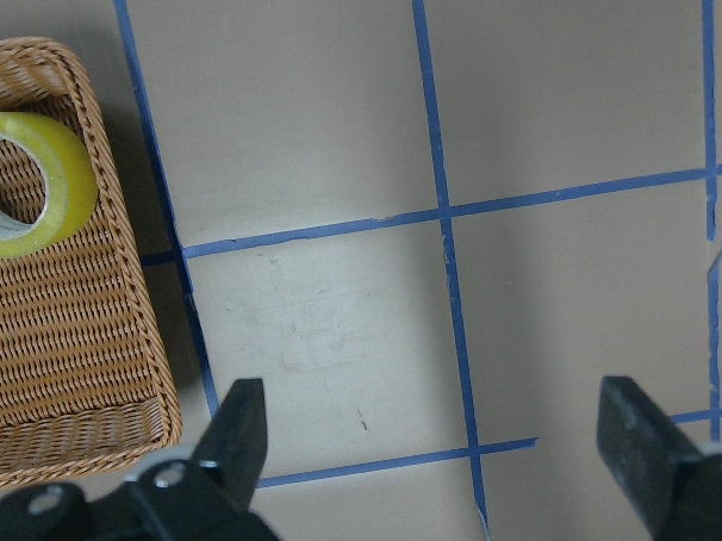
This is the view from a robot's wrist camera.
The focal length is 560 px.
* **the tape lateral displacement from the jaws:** Left: 10.6 in.
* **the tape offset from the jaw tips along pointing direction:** 10.6 in.
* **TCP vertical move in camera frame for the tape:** Up.
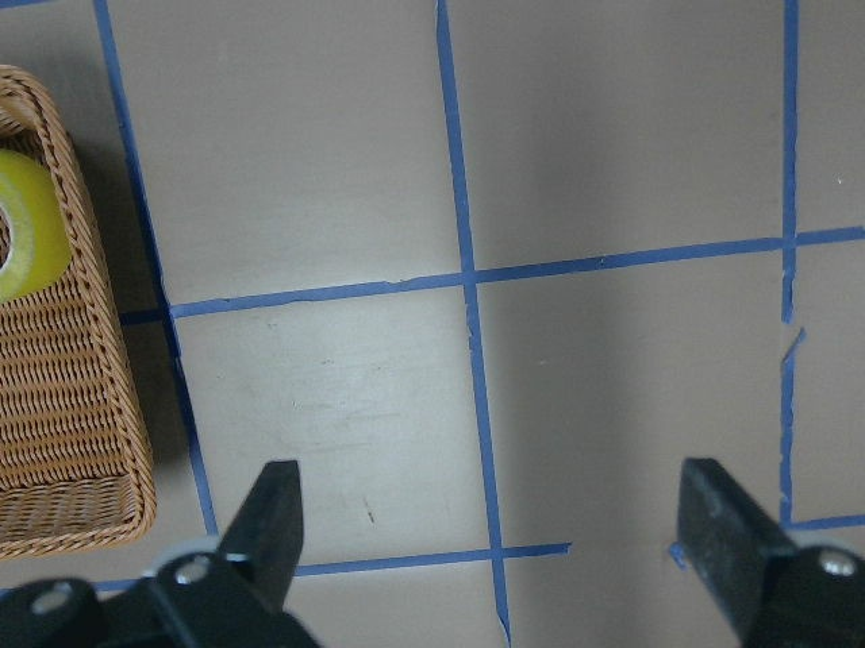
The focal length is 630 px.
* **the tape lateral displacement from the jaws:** Left: 11.5 in.
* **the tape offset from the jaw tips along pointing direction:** 10.9 in.
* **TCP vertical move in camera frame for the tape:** Up.
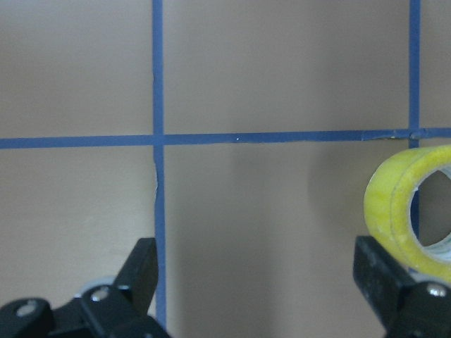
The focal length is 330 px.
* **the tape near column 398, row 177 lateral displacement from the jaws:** Right: 4.9 in.
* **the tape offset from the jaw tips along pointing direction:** 4.7 in.
